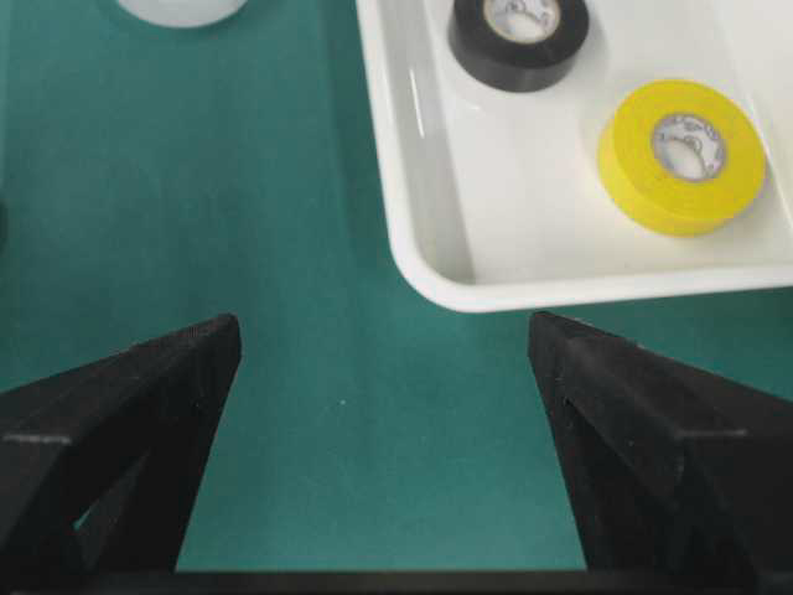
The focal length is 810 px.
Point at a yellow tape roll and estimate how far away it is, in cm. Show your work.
Pixel: (667, 114)
Edges: (625, 102), (737, 215)
Apparent span = √((737 - 625)² + (215 - 102)²) = 159 px
Actual span ≈ 7.2 cm
Depth = focal length · actual span / apparent span = 810 · 7.2 / 159 = 36.7 cm
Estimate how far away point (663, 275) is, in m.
0.319
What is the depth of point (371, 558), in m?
0.305
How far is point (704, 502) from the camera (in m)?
0.084
